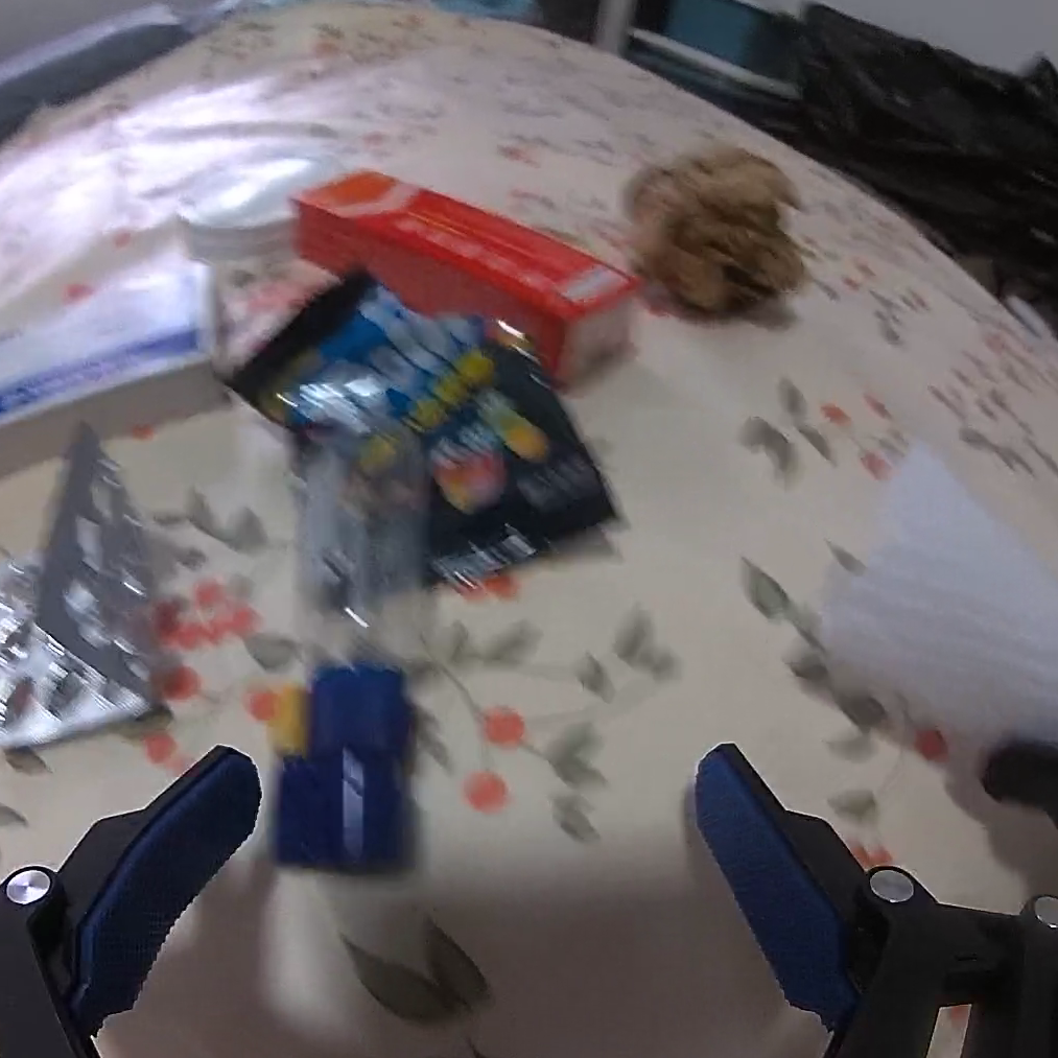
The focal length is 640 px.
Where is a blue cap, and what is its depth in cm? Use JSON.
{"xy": [347, 733], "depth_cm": 11.8}
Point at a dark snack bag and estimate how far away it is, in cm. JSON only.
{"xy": [456, 430], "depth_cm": 15.9}
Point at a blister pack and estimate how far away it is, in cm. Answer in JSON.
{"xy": [70, 597], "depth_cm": 11.2}
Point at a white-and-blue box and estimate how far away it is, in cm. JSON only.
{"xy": [49, 378], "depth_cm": 17.3}
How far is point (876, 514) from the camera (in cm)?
17.6
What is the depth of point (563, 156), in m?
0.321
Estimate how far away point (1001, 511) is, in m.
0.181
